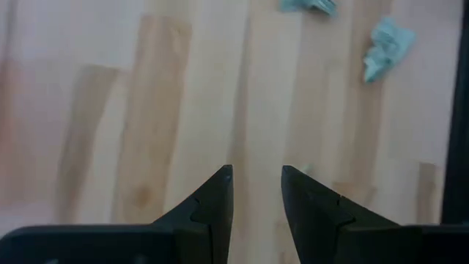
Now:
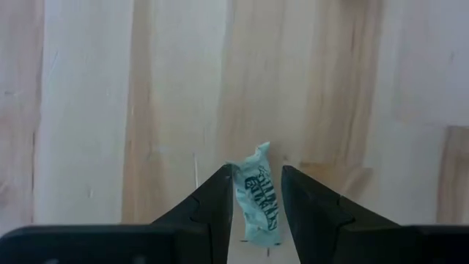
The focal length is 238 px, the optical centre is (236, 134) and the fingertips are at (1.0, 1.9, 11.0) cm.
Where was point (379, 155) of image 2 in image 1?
[381, 179]
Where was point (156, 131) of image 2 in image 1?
[246, 161]
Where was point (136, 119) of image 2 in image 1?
[234, 152]
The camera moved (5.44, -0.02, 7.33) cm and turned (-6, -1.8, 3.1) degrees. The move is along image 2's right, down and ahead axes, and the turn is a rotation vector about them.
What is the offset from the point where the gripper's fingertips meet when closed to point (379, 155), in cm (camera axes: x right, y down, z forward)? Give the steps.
Match in image 1: (381, 179)
Lens distortion: small
With the camera's turn undone = (381, 179) rotated by (6, 1.8, -3.1) degrees = (391, 146)
Disparity in x = 391 − 379 = 12 px
Pixels from centre = 391 − 236 = 155 px
Depth = (focal length × move right − pixels from centre × move ahead) / disparity = (238 × 5.44 − 155 × 7.33) / 12 = (1294.72 − 1136.15) / 12 = 158.57 / 12 = 13.2 cm
Right of the camera = (x − centre x) × depth / focal length = (379 − 236) × 13.2 / 238 = 7.9 cm
Down from the camera = (y − centre y) × depth / focal length = (155 − 134) × 13.2 / 238 = 1.2 cm
From the fingertips = (right, down, depth) − fingertips = (7.9, 1.2, 13.2) − (1.0, 1.9, 11.0) = (6.9, -0.7, 2.2) cm
Between the fingers? no
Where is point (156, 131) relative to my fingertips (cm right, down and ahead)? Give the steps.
Match in image 1: (246, 161)
Lens distortion: small
With the camera's turn undone = (246, 161) rotated by (6, 1.8, -3.1) degrees = (254, 135)
Disparity in x = 254 − 156 = 98 px
Pixels from centre = 254 − 236 = 18 px
Depth = (focal length × move right − pixels from centre × move ahead) / disparity = (238 × 5.44 − 18 × 7.33) / 98 = (1294.72 − 131.94) / 98 = 1162.78 / 98 = 11.9 cm
Right of the camera = (x − centre x) × depth / focal length = (156 − 236) × 11.9 / 238 = -4.0 cm
Down from the camera = (y − centre y) × depth / focal length = (131 − 134) × 11.9 / 238 = -0.2 cm
From the fingertips = (right, down, depth) − fingertips = (-4.0, -0.2, 11.9) − (1.0, 1.9, 11.0) = (-5.0, -2.1, 0.9) cm
Between the fingers? maybe
